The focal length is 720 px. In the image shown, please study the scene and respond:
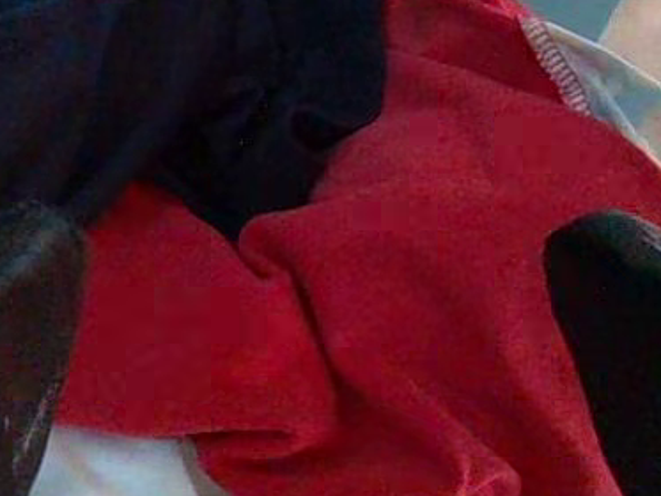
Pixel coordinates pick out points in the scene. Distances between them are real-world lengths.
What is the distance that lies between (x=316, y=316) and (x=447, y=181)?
4.5 cm

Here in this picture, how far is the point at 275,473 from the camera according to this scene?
0.475 feet

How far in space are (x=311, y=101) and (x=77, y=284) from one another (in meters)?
0.12

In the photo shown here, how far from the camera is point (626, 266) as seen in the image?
3.36 inches

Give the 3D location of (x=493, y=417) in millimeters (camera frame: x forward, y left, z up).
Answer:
(145, -31, -33)

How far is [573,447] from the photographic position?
0.467ft

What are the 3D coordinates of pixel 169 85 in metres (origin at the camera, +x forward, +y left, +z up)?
(0.174, 0.040, 0.040)

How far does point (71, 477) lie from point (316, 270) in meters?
0.07

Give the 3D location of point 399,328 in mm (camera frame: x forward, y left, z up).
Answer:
(153, -14, -17)

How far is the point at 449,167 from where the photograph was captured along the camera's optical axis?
175 millimetres

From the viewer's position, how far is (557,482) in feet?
0.47

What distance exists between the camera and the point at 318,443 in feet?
0.49

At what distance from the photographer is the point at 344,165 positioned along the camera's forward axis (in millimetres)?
190

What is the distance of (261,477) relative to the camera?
14.4cm

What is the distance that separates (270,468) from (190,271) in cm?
4.7

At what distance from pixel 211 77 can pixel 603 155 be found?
98 millimetres

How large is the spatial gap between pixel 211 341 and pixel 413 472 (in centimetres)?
4.9

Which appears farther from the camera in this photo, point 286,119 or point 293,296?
point 286,119

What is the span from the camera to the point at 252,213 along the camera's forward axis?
0.19m

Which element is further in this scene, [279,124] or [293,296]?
[279,124]

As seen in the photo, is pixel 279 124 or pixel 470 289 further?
pixel 279 124
